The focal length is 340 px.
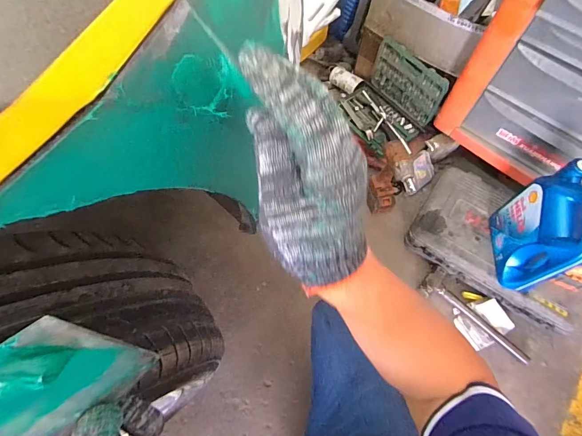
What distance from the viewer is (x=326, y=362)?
2.093ft

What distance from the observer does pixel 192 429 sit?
2.570ft

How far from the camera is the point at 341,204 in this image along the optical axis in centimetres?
19.6

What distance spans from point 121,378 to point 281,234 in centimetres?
15.4

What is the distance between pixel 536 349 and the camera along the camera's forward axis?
0.905 metres

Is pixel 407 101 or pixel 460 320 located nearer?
pixel 460 320

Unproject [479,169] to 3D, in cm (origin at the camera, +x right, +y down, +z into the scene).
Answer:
(67.2, -17.2, 121.6)

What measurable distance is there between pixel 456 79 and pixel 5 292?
3.710 feet

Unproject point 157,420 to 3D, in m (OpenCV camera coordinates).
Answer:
(-0.098, 0.149, 0.251)

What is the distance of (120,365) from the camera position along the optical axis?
231mm

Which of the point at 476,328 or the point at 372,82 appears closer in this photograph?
the point at 476,328

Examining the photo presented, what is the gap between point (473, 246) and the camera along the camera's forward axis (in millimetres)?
961

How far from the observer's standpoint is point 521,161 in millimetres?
991

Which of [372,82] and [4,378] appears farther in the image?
[372,82]

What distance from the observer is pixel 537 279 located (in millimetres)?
855

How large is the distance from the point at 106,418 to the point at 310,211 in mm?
192

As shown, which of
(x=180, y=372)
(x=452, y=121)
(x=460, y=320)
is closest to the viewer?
(x=180, y=372)

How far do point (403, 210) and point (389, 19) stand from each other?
0.609 metres

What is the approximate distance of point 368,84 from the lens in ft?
4.210

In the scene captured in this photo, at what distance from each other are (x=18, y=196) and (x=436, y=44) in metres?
1.180

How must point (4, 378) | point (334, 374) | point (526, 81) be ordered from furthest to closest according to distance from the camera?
1. point (526, 81)
2. point (334, 374)
3. point (4, 378)

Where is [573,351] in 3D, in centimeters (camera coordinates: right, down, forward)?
(73.6, 34.8, 88.7)

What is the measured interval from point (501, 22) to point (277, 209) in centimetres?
91.8
